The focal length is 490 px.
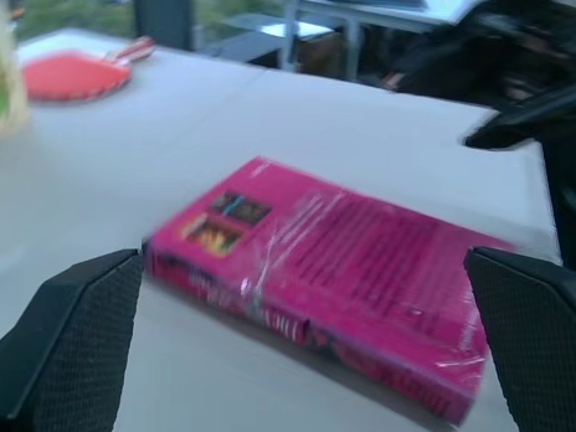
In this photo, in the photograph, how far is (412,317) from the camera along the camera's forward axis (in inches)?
11.55

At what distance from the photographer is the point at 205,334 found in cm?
29.6

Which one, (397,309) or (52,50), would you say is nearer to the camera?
(397,309)

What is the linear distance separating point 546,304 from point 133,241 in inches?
12.81

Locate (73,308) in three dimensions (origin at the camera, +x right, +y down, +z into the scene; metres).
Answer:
(-0.031, 0.013, 0.068)

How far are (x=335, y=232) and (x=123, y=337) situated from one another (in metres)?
0.280

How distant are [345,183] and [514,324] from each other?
14.70 inches

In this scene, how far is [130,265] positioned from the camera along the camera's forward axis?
0.303 feet

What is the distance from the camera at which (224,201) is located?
0.379 meters

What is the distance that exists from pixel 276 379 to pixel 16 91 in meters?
0.406

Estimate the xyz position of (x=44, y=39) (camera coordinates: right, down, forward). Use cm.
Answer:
(-38.3, -27.9, 74.7)

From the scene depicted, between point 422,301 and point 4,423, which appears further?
point 422,301

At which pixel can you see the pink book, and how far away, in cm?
(334, 282), 31.6 cm

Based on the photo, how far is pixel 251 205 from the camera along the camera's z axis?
379 millimetres

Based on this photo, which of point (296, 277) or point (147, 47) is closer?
point (296, 277)

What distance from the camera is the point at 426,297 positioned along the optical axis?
30.8 centimetres

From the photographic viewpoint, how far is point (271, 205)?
0.381m

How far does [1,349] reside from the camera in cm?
6.2
